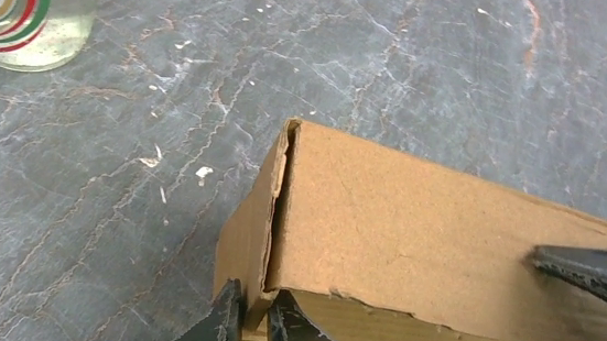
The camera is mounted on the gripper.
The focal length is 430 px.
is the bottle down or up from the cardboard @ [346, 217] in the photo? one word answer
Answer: up
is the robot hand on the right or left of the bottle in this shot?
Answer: right
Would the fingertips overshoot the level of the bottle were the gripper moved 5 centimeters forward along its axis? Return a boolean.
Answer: false
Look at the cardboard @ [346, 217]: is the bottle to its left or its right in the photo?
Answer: left
